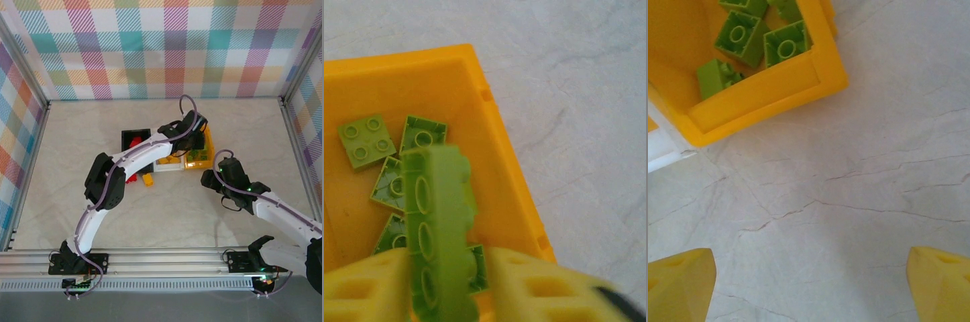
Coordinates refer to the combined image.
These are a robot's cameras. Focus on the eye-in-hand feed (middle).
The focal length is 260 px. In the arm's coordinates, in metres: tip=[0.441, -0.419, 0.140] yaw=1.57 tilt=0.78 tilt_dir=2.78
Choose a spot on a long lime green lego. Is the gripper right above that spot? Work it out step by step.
Long lime green lego: at (437, 221)
Spot straight below the gripper: (449, 261)
Error right in the picture: about -0.011 m
Error up in the picture: about 0.013 m
Picture right, in the arm's axes = (cos(yaw), sin(yaw)) = (cos(1.57), sin(1.57)) = (0.001, 1.000)
Picture up, in the arm's axes = (-sin(yaw), cos(yaw)) = (-1.000, 0.001)
Move = error right * picture right + error up * picture up = -0.011 * (0.001, 1.000) + 0.013 * (-1.000, 0.001) = (-0.013, -0.011) m
Goal = tip + move = (0.441, -0.419) + (-0.013, -0.011) = (0.428, -0.430) m
Distance to move = sqrt((-0.013)^2 + (-0.011)^2) = 0.017 m
Lined up (within 0.02 m)? 0.017 < 0.02, so yes
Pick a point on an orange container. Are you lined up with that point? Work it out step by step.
Orange container: at (370, 63)
Spot straight below the gripper: (449, 261)
Error right in the picture: about -0.031 m
Error up in the picture: about 0.094 m
Picture right, in the arm's axes = (cos(yaw), sin(yaw)) = (cos(1.57), sin(1.57)) = (0.001, 1.000)
Picture up, in the arm's axes = (-sin(yaw), cos(yaw)) = (-1.000, 0.001)
Move = error right * picture right + error up * picture up = -0.031 * (0.001, 1.000) + 0.094 * (-1.000, 0.001) = (-0.094, -0.031) m
Goal = tip + move = (0.441, -0.419) + (-0.094, -0.031) = (0.347, -0.450) m
Distance to move = sqrt((-0.094)^2 + (-0.031)^2) = 0.099 m
Lined up (within 0.02 m)? 0.099 >= 0.02, so no
